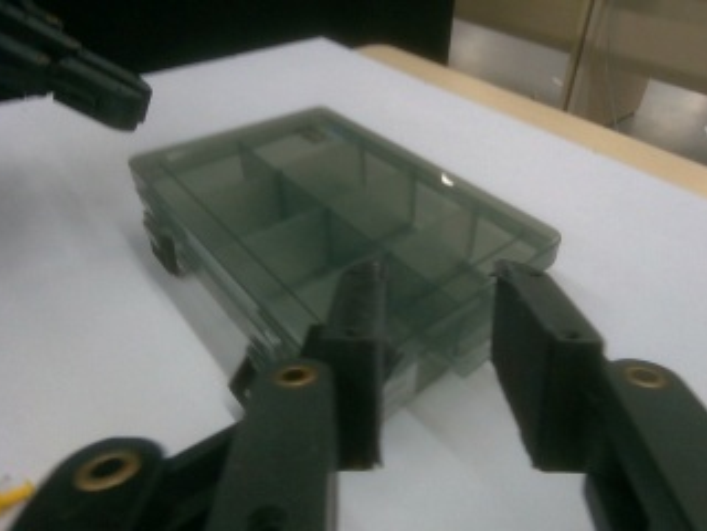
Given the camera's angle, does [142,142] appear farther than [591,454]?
Yes

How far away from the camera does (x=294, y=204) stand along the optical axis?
0.922 feet

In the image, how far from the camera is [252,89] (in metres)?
0.477

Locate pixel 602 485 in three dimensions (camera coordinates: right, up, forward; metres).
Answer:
(0.034, -0.031, 0.063)

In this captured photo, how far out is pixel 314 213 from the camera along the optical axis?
0.246 m

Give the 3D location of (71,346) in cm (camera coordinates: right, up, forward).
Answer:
(-13.3, -3.8, 23.9)

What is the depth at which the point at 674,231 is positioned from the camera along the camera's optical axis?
0.951 ft

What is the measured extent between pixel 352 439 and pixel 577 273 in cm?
22.8

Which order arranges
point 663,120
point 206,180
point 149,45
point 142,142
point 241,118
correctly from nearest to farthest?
1. point 206,180
2. point 142,142
3. point 241,118
4. point 149,45
5. point 663,120

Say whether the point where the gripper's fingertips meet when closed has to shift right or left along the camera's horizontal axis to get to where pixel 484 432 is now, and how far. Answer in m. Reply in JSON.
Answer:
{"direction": "right", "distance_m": 0.035}

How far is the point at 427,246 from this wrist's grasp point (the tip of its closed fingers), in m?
0.129

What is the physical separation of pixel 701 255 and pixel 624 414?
279mm

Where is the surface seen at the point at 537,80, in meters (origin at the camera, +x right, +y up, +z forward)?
(0.889, 0.890, 2.237)

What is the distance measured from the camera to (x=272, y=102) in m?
0.453

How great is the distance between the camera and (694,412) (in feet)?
0.185

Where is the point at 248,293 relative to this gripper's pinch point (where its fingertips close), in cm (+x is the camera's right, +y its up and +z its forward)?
(-6.0, -0.4, 8.2)

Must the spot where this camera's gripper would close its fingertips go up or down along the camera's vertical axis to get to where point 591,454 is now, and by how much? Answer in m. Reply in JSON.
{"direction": "down", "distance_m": 0.021}

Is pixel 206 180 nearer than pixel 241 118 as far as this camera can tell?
Yes

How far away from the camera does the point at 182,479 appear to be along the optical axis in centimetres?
6.3

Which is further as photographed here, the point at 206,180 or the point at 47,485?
the point at 206,180

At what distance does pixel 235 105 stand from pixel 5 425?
32.4cm

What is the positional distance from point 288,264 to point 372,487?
0.119m

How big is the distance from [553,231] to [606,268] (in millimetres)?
71

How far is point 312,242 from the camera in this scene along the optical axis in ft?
0.839

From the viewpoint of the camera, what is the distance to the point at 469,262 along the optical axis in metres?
0.264

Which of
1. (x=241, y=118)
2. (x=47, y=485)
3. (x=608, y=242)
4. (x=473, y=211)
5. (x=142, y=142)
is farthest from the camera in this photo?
(x=241, y=118)

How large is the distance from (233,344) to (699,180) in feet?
1.277
